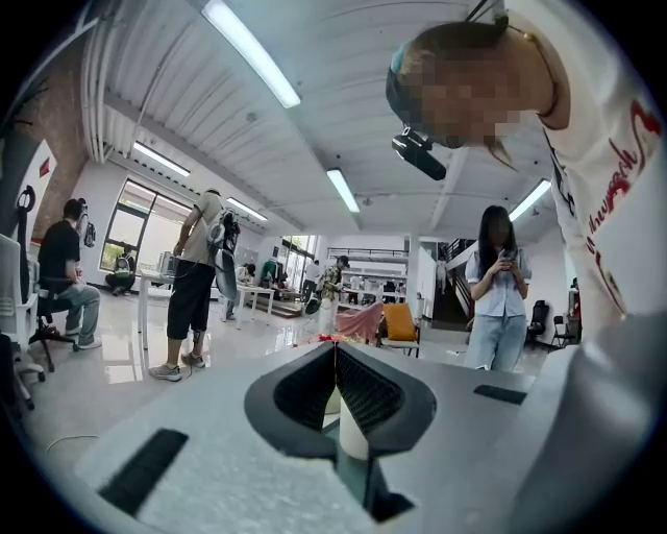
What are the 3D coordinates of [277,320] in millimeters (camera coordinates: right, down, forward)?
(-1360, 1358, 3615)

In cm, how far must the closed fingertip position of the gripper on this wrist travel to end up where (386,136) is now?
237.7

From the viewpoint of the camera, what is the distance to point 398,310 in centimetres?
194.5

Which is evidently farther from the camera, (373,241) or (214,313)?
(373,241)

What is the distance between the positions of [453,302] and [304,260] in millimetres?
5824

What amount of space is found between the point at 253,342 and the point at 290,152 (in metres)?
3.000

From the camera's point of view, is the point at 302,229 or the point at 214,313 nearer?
the point at 214,313

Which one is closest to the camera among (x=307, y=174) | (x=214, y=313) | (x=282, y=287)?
(x=307, y=174)

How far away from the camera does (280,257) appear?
5.305 meters

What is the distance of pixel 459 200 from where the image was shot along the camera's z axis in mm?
2479

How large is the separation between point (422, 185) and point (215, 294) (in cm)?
604.7

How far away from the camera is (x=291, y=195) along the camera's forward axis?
11.061 ft

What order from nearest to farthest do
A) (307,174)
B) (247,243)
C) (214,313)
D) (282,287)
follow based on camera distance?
(307,174) → (214,313) → (247,243) → (282,287)

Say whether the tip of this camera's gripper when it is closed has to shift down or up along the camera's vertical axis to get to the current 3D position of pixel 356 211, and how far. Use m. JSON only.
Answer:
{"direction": "up", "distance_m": 1.134}

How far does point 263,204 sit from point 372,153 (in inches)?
108.71

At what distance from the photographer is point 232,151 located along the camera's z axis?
6.682 feet

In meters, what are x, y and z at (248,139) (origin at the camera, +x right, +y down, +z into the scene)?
(-1.270, -1.896, 1.811)

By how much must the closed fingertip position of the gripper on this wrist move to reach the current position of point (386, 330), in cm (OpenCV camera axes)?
(67.5, 78.5, 178.2)

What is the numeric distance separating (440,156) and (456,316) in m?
5.475

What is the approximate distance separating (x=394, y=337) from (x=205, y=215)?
7.673 ft

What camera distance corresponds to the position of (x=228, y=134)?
5.472 ft

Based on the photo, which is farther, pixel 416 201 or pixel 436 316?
pixel 436 316

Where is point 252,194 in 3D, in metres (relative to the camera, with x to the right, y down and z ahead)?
(-1.847, -1.628, 3.200)

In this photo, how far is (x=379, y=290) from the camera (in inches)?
141.03

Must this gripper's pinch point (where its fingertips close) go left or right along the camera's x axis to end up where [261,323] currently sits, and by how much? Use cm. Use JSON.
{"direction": "left", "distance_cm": 157.3}

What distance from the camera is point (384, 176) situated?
7.864 ft

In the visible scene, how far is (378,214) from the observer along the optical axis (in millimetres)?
3675
